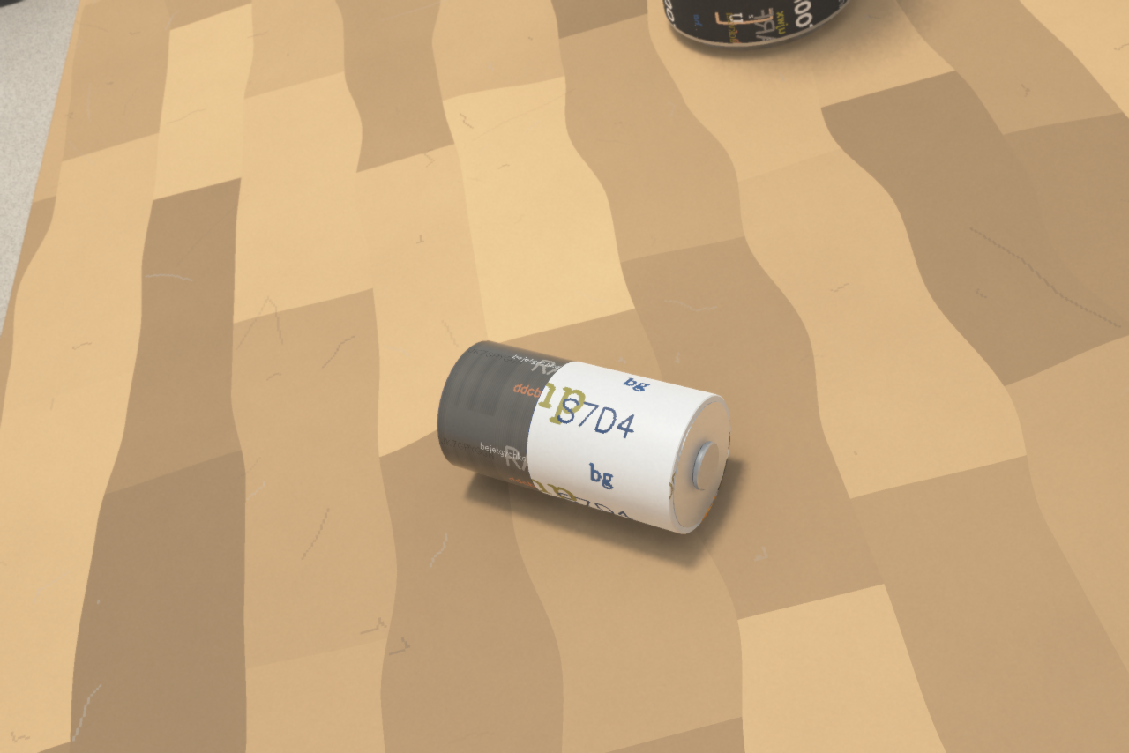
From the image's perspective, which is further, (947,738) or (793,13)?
(793,13)

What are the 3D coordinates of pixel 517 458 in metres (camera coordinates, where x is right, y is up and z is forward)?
(-0.009, -0.015, 0.231)

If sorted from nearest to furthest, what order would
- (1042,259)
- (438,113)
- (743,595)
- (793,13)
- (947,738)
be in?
(947,738) < (743,595) < (1042,259) < (793,13) < (438,113)

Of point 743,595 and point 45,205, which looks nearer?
point 743,595

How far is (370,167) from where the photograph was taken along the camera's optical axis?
0.336m

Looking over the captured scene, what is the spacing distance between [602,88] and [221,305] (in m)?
0.116

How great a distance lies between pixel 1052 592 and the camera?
207 millimetres

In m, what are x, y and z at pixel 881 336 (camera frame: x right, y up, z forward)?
(0.065, 0.008, 0.254)

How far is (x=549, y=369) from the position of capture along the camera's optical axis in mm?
233

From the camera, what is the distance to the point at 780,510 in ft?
0.758

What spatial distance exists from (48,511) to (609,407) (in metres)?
0.134

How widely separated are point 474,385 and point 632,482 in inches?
1.47

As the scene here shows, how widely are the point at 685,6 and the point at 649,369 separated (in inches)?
4.62

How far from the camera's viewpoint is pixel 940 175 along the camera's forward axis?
28.3 centimetres

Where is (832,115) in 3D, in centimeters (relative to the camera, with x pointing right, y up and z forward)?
(6.6, 6.4, 30.6)

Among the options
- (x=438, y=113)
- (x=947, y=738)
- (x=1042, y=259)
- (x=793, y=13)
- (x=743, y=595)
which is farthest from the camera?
(x=438, y=113)

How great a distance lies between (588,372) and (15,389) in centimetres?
15.8

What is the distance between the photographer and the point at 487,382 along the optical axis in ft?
0.768

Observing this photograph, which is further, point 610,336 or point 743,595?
point 610,336

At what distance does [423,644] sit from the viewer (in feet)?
0.750

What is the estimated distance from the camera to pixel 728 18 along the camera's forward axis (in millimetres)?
323

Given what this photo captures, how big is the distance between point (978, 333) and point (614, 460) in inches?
3.26

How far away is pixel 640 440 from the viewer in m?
0.218
